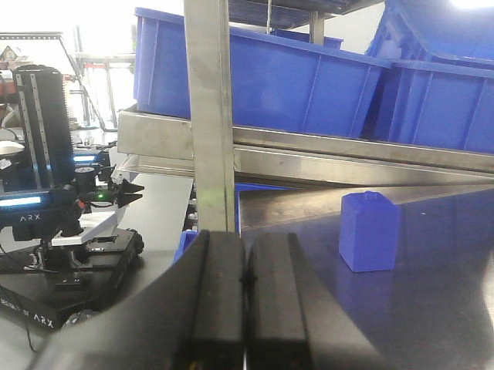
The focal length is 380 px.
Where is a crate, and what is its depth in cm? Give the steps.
Pixel: (436, 104)
Edges: (433, 145), (443, 64)
Apparent size = √((443 - 433)² + (145 - 64)²) = 82 px
True size ≈ 14.0 cm
Distance = focal length · true size / apparent size = 380 · 14.0 / 82 = 64.9 cm
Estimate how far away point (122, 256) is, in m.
1.466
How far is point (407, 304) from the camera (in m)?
0.333
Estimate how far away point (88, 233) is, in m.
1.171
